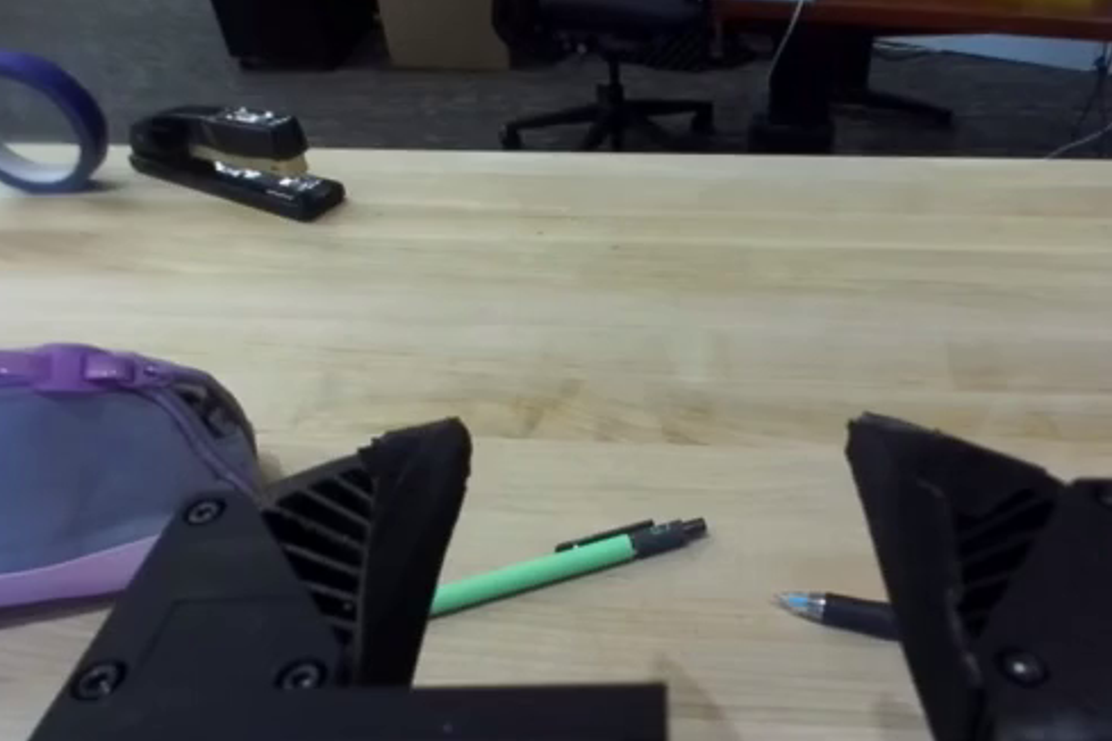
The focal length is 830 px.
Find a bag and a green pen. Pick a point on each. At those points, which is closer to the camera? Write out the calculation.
Bag: at (53, 469), depth ≈ 30.6 cm
Green pen: at (565, 560), depth ≈ 34.0 cm
Comparison: 30.6 < 34.0
Closer to the camera: bag
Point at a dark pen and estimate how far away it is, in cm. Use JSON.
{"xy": [837, 610], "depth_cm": 32.2}
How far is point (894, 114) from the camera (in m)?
2.872
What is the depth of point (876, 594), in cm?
33.4
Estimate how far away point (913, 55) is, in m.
3.288
